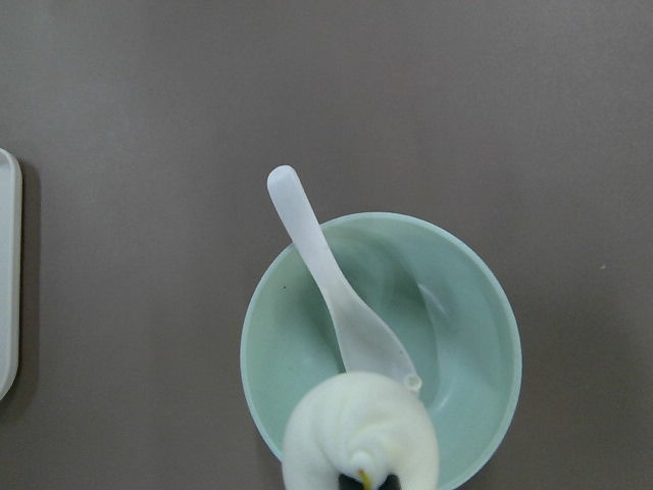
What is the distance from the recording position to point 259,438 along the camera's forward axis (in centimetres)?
28.8

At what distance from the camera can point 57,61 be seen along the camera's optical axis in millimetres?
420

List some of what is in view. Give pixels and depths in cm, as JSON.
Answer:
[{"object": "bun", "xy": [358, 429], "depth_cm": 15.9}]

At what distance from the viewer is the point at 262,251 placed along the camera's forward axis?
31.3 centimetres

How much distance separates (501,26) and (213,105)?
0.204m

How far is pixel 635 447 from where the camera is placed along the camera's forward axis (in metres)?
0.225

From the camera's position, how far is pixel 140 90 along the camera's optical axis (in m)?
0.379

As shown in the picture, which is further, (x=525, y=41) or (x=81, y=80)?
(x=81, y=80)

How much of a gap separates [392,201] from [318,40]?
0.436 ft

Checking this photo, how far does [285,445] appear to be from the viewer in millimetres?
178

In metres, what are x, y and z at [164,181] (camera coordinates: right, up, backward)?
(-0.121, 0.046, -0.352)

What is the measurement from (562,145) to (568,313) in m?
0.094

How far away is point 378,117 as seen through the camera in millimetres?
305

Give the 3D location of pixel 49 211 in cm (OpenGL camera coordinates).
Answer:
(-22.7, 2.6, -38.5)

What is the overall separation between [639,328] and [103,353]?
335 millimetres

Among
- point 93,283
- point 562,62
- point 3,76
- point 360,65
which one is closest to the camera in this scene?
point 562,62

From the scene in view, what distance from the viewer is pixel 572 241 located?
25.2 centimetres

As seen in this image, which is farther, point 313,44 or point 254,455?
point 313,44
